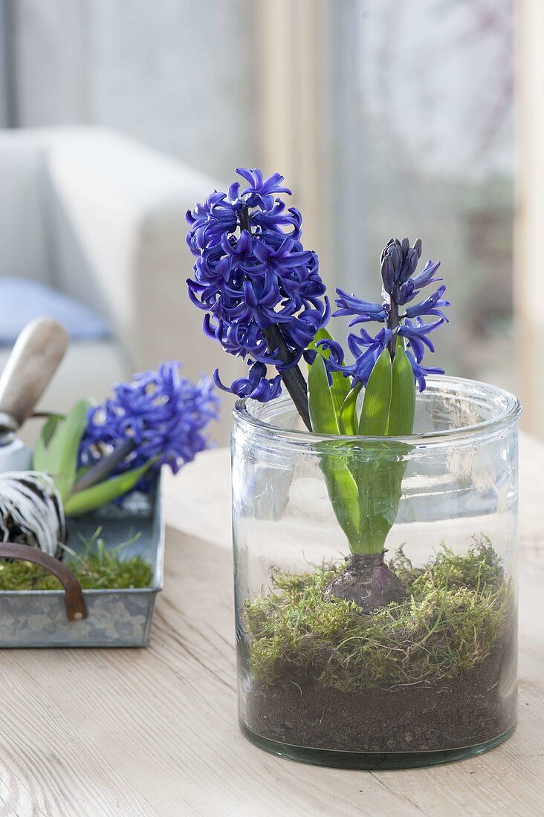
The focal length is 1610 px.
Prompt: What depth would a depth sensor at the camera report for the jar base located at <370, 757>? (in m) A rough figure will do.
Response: 1.00 m.

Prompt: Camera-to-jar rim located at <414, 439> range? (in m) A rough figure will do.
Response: 0.97 m.

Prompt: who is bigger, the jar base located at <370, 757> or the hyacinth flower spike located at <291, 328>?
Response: The hyacinth flower spike.

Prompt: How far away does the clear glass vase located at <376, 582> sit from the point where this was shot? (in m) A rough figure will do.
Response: 0.99 m.

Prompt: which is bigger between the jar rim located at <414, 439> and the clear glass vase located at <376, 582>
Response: The clear glass vase.

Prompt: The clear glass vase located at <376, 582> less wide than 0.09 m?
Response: No.

